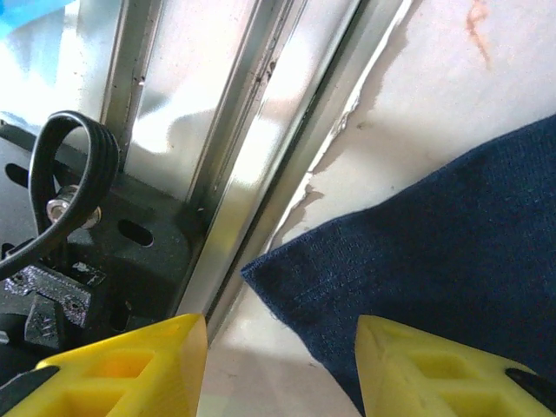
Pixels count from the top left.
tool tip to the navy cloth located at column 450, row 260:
48mm
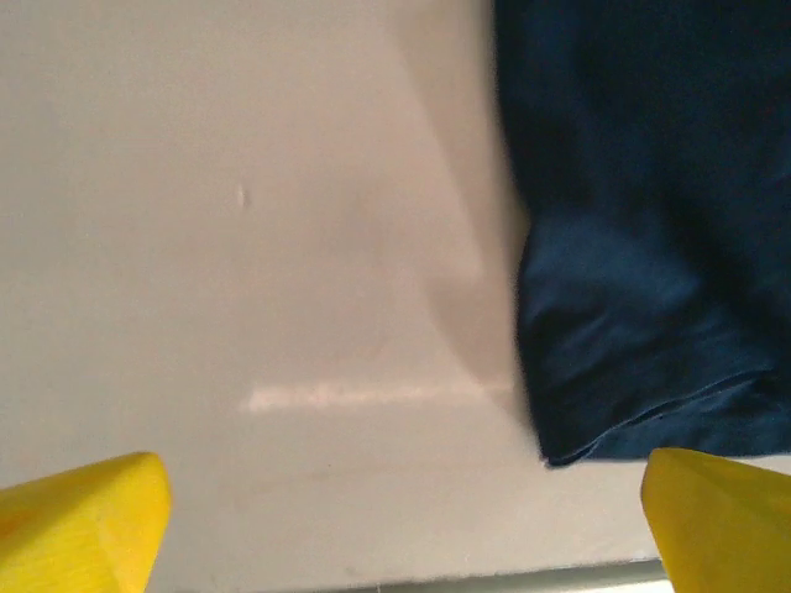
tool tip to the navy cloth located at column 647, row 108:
157mm
